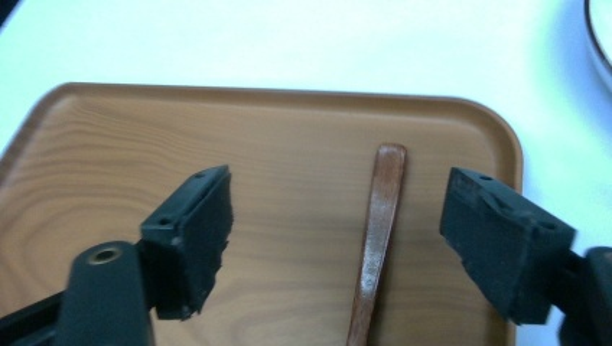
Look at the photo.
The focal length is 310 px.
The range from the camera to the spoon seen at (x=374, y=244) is 0.156 metres.
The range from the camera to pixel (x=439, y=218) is 0.152 metres.
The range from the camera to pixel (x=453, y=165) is 0.160 metres.
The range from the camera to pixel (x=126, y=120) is 0.254 metres.
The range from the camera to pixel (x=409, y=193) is 0.161 metres.
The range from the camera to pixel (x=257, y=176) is 0.194 metres.
